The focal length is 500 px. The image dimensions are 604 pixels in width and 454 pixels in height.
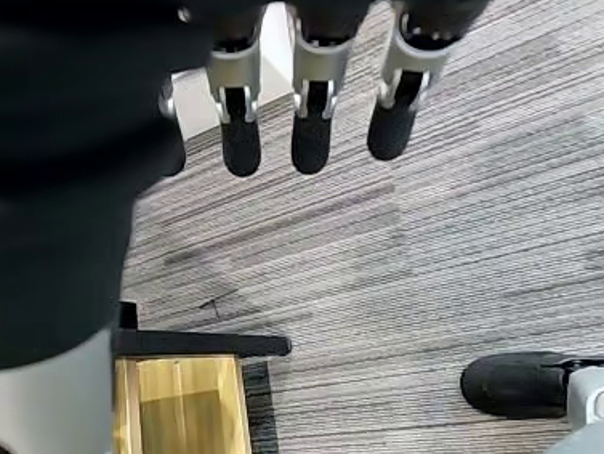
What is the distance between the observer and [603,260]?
57.7 cm

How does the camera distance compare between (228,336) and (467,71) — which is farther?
(467,71)

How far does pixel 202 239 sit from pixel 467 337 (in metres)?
0.40

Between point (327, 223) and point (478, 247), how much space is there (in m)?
0.19

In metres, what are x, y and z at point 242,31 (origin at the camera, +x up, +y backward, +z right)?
(0.044, -0.118, -0.014)

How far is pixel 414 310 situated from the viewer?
25.06 inches

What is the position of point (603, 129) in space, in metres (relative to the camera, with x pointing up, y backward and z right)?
(0.099, -0.606, 0.309)

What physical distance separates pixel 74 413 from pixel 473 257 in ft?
2.00

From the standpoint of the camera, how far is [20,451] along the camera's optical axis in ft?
0.17

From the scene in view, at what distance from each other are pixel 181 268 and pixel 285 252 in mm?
185

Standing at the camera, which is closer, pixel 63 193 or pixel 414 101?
pixel 63 193

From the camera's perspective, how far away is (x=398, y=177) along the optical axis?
2.244 ft

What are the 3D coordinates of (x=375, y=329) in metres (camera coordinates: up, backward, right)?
(-0.129, -0.650, 0.090)

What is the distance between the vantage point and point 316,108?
167 mm

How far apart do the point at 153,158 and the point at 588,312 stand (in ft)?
1.99

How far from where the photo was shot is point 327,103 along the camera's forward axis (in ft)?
0.55

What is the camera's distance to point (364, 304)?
663 mm

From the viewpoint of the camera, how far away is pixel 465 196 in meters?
0.65

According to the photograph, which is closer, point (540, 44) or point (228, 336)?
point (228, 336)

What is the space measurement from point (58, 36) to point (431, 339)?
0.62 m

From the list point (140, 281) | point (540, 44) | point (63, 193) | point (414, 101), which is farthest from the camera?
point (140, 281)

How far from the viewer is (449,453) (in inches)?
23.07

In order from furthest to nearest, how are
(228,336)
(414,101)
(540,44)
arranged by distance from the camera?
1. (540,44)
2. (228,336)
3. (414,101)
